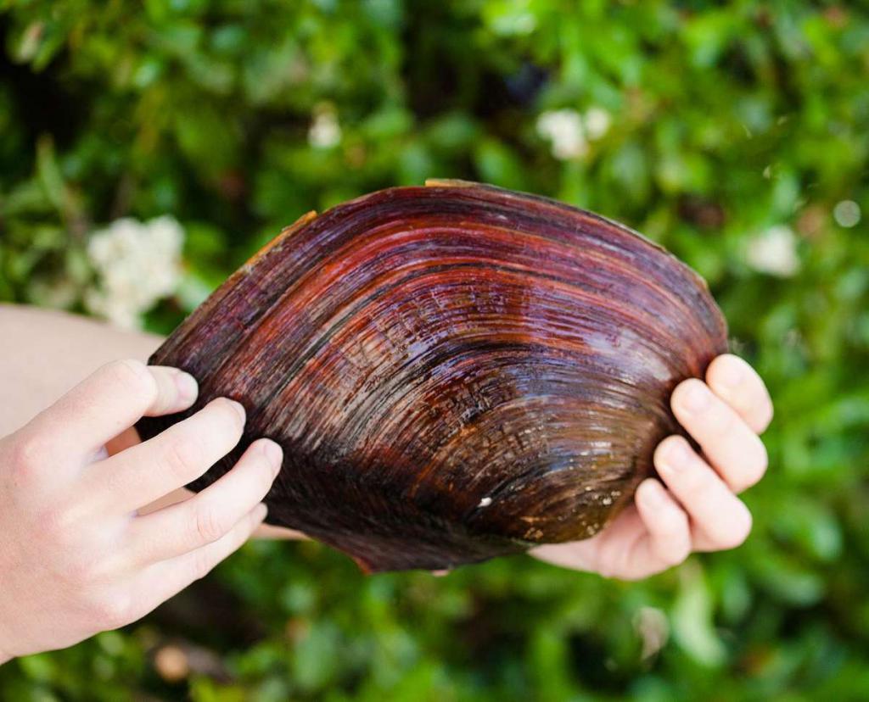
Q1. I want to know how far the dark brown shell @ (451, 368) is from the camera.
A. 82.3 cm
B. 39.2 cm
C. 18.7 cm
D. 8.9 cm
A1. B.

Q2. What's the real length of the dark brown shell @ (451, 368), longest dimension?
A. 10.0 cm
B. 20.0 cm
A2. B.

